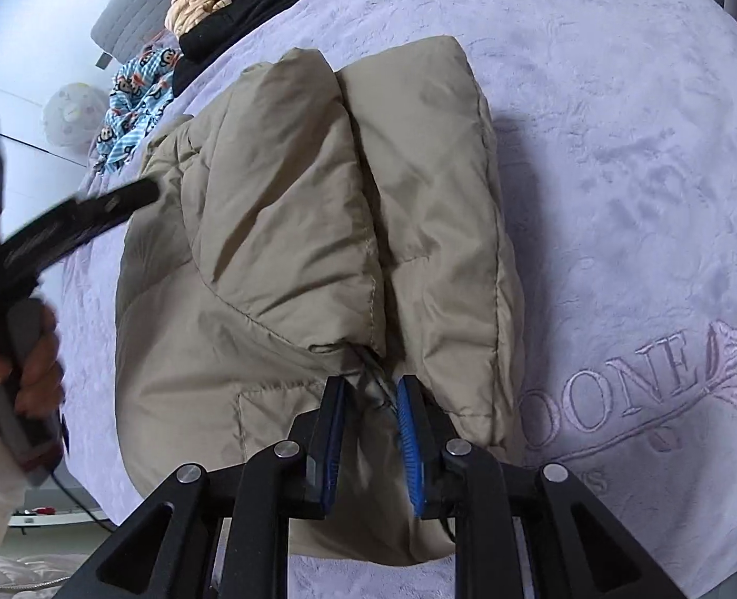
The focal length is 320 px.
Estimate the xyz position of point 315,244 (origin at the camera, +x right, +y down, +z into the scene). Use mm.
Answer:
(-20, -21, 122)

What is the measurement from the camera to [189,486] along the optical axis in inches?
2.35

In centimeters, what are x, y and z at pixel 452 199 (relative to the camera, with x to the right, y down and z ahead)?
(3.0, -3.6, 11.1)

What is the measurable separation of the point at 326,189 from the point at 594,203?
13.3 centimetres

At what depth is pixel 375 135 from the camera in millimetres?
133

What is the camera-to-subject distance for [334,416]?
0.304 feet

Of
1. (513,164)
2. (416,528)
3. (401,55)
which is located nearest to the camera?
(416,528)

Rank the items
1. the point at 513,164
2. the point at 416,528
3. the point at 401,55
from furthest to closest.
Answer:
the point at 513,164
the point at 401,55
the point at 416,528

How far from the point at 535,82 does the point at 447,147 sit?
12.5 centimetres

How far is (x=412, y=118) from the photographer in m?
0.119

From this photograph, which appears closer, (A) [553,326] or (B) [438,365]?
(B) [438,365]

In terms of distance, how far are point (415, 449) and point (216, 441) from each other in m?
0.102

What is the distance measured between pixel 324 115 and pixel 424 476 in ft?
0.482

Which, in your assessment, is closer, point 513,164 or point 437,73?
point 437,73

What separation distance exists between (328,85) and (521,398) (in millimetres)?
177

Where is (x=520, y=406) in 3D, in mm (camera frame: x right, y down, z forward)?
(70, 49, 132)

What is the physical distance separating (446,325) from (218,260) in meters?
0.100

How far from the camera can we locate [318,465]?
0.073m

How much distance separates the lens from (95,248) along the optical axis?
62.9 centimetres

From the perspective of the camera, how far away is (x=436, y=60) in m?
0.114

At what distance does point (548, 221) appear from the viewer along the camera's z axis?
0.144 metres

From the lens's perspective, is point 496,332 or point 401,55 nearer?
point 496,332

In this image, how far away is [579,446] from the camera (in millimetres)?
112
